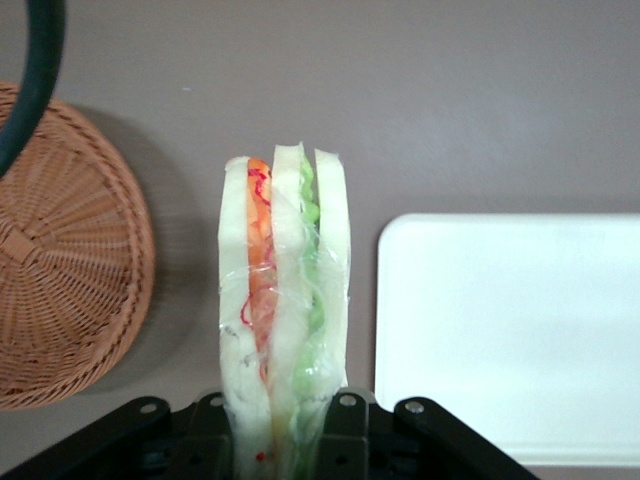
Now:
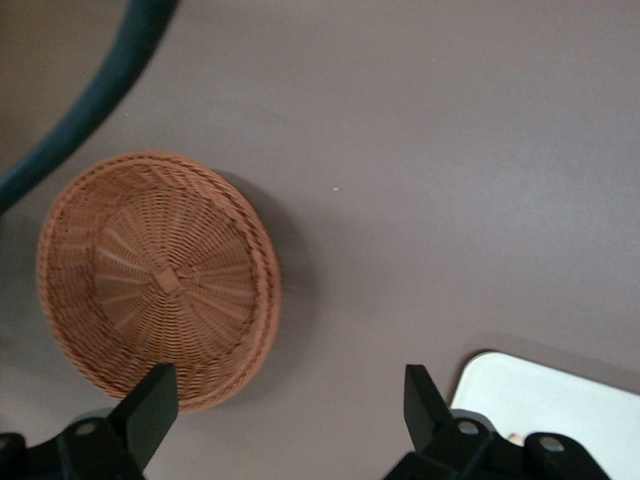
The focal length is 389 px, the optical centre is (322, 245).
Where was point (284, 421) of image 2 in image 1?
[207, 372]
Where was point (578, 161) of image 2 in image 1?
out of view
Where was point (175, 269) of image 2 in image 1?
[23, 229]
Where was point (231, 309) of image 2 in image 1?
[105, 257]
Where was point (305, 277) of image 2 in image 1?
[182, 197]
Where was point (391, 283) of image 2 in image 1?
hidden
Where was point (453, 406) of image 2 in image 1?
[381, 291]
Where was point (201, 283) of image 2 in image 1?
[60, 236]
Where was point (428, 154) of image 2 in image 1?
[275, 23]
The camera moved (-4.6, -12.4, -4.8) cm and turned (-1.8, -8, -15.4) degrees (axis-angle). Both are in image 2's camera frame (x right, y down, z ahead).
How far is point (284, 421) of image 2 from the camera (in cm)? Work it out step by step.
In image 1: (207, 372)
Lens distortion: small
With the camera's turn undone = (207, 372) rotated by (1.8, 8, 15.4) degrees = (238, 328)
Shift in y = 328 - 421 = -93 px
Pixels from centre = 328 - 245 = 83 px
Depth = (focal length · move down - pixels from centre · move ahead) / shift = (389 · (-12.4) - 83 · (-4.8)) / (-93) = (-4823.6 - (-398.4)) / (-93) = -4425.2 / (-93) = 47.6 cm
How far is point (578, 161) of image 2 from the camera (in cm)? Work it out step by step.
In image 1: out of view, so can't triangulate
Depth ≈ 38.3 cm
